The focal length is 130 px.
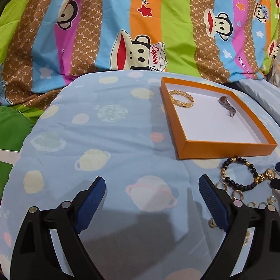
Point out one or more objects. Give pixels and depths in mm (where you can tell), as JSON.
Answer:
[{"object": "white floor", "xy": [220, 129], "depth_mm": 207}, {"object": "gold woven bangle", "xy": [182, 98]}, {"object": "silver metal wristwatch", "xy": [227, 105], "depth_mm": 263}, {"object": "striped cartoon monkey quilt", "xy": [142, 38], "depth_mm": 388}]

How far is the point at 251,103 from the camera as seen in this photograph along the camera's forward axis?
0.326 metres

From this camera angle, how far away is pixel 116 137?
180 mm

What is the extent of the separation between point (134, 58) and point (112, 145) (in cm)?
36.8

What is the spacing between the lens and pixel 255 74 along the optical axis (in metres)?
0.495

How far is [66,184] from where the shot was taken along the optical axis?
0.416 ft

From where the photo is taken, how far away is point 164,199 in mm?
125

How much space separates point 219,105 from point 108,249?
1.114 feet

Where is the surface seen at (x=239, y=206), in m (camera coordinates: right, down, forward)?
(0.062, 0.042, 0.058)

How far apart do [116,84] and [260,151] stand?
13.02 inches

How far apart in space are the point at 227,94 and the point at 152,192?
332 millimetres

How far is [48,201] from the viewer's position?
109 millimetres

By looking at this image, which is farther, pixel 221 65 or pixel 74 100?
pixel 221 65

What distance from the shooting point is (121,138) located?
0.179m

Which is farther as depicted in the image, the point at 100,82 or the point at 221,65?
the point at 221,65

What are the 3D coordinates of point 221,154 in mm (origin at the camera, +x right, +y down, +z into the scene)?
(109, 20, 154)

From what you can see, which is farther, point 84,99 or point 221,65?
point 221,65

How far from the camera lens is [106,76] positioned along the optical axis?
0.338 metres
